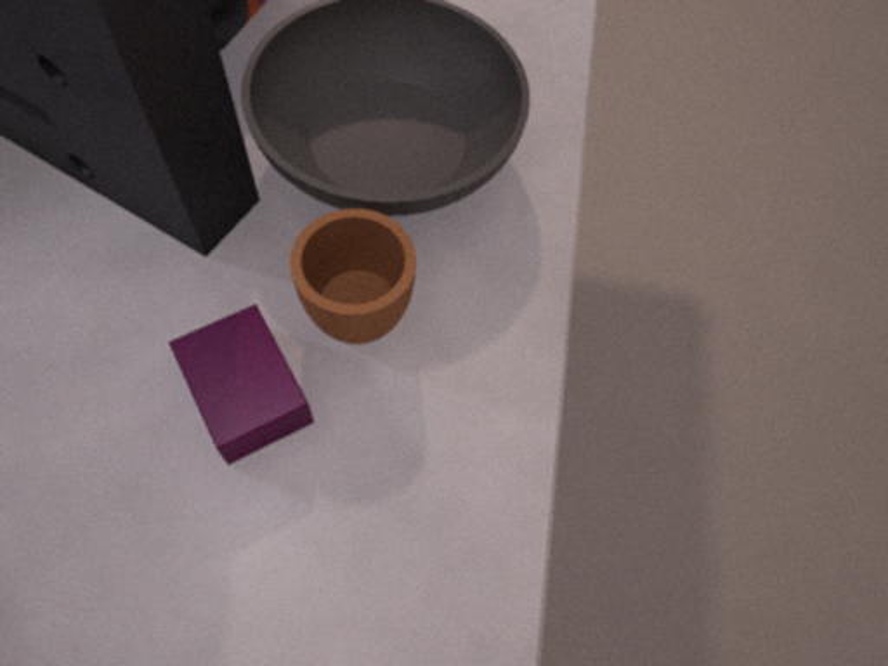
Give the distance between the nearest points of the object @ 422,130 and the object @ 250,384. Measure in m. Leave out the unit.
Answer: 0.055
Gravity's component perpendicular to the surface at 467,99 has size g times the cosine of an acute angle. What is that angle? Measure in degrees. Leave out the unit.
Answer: 38
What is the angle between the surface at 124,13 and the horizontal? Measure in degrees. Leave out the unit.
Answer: 90
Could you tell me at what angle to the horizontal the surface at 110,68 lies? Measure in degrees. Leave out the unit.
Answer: 90
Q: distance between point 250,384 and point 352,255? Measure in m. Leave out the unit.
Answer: 0.077
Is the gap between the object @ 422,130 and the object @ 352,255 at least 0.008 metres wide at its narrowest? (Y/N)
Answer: N
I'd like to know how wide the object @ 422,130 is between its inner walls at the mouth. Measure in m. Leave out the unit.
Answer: 0.127
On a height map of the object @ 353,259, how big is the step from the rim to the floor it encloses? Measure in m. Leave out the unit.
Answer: 0.035
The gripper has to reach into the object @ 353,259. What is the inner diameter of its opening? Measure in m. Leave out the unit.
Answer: 0.042
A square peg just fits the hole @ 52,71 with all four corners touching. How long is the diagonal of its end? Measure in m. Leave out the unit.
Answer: 0.014
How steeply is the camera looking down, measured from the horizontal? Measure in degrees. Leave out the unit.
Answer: 63
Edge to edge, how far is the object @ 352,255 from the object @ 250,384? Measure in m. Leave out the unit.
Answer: 0.016
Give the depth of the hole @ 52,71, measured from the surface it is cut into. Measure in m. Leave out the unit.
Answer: 0.004
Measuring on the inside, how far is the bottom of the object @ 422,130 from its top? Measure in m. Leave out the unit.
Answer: 0.034
